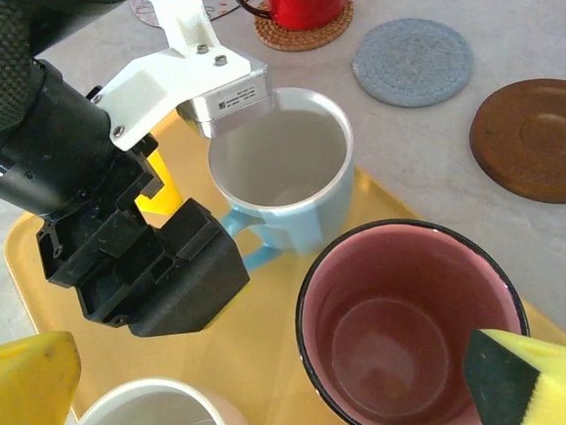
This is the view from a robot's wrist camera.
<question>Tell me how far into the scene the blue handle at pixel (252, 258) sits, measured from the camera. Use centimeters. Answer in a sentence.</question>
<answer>Its depth is about 26.1 cm.</answer>
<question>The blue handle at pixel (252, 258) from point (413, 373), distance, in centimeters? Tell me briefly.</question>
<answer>12.2 cm</answer>
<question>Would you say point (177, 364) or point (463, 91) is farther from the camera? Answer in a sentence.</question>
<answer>Point (463, 91) sits farther back.</answer>
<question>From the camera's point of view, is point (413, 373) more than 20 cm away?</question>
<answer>Yep.</answer>
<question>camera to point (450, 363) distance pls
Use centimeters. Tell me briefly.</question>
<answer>Around 24.5 cm.</answer>
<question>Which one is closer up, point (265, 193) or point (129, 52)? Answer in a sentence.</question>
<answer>The closer one is point (265, 193).</answer>
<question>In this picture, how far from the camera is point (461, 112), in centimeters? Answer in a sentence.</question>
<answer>The depth is 33.5 cm.</answer>
